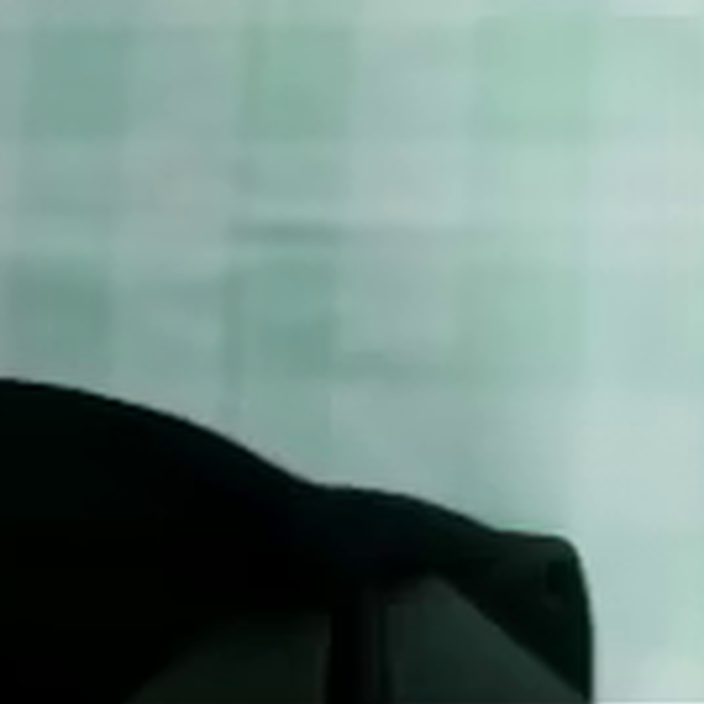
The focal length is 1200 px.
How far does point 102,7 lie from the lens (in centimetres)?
43.1

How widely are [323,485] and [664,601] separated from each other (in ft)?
0.387

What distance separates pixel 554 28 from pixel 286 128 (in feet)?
0.317

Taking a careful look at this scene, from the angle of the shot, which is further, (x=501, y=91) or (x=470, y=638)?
(x=501, y=91)

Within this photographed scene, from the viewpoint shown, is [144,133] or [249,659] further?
[144,133]

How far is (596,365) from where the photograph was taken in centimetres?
39.7

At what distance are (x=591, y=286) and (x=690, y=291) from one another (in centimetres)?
3.2

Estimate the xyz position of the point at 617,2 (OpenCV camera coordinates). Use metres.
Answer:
(0.088, -0.116, 0.398)

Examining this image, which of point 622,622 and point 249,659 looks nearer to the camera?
point 249,659

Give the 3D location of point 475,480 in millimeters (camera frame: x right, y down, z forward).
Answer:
(41, 43, 403)

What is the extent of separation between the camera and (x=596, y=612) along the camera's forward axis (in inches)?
15.56

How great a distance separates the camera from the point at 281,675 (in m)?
0.139

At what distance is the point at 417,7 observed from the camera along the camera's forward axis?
16.16 inches

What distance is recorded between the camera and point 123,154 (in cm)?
42.8

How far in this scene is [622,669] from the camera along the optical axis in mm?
392

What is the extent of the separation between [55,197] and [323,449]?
0.133 m

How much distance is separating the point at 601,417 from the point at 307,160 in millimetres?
133

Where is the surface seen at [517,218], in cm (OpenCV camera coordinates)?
(5.5, -4.5, 40.3)

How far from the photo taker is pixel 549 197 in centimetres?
40.1

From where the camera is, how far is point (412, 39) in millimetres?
410

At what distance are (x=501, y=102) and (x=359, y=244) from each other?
0.067m
